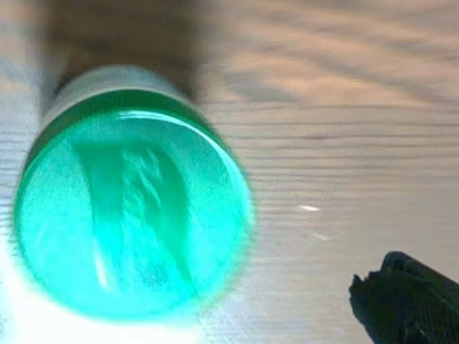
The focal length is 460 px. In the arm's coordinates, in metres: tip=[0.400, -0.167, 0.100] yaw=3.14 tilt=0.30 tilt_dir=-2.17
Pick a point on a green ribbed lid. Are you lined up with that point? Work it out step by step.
Green ribbed lid: at (135, 209)
Where the gripper would land: (143, 218)
Offset right in the picture ≈ -0.002 m
Offset up in the picture ≈ 0.003 m
Picture right, in the arm's axes = (cos(yaw), sin(yaw)) = (cos(3.14), sin(3.14)) = (-1.000, 0.002)
Picture up, in the arm's axes = (-sin(yaw), cos(yaw)) = (-0.002, -1.000)
Move = offset right × picture right + offset up × picture up = -0.002 × (-1.000, 0.002) + 0.003 × (-0.002, -1.000) = (0.002, -0.003) m
New position = tip + move = (0.400, -0.167) + (0.002, -0.003) = (0.402, -0.170) m
Distance to move = √(0.002² + (-0.003)²) = 0.004 m
Lined up (within 0.02 m)? 0.004 < 0.02, so yes
